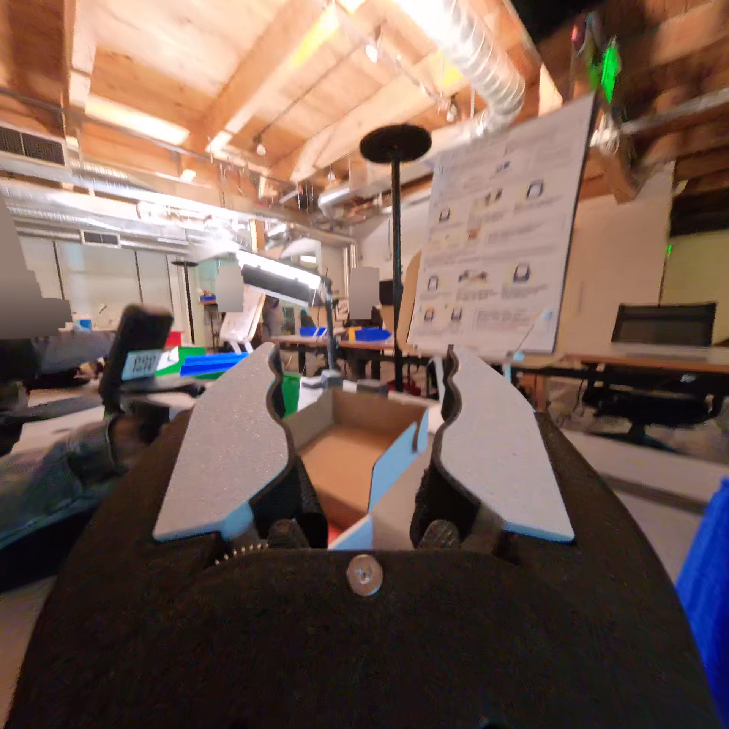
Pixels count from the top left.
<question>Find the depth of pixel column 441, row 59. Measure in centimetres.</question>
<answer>The camera is 285.2 cm from pixel column 441, row 59.</answer>
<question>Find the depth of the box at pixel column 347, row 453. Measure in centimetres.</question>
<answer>The camera is 35.9 cm from the box at pixel column 347, row 453.</answer>
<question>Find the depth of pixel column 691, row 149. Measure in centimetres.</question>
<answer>The camera is 422.4 cm from pixel column 691, row 149.</answer>
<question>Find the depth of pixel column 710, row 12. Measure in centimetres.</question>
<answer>The camera is 250.4 cm from pixel column 710, row 12.</answer>
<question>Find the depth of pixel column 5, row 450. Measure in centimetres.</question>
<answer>The camera is 63.4 cm from pixel column 5, row 450.</answer>
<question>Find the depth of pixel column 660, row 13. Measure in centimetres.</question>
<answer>The camera is 259.0 cm from pixel column 660, row 13.</answer>
